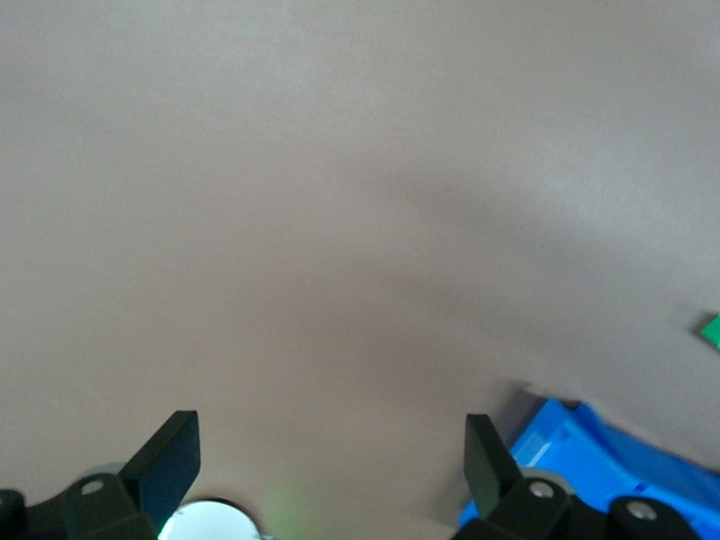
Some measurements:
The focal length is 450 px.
Query: Which one is deeper in the image, the spot at (x=295, y=455) or the spot at (x=323, y=258)? Answer in a sentence.
Result: I think the spot at (x=295, y=455).
Query: Say how far the spot at (x=652, y=478) is from the spot at (x=703, y=397). Tell me briefly.
Result: approx 6.6 inches
Query: In this image, which is closer: the spot at (x=703, y=397) or the spot at (x=21, y=157)? Answer in a sentence.
Result: The spot at (x=21, y=157) is in front.
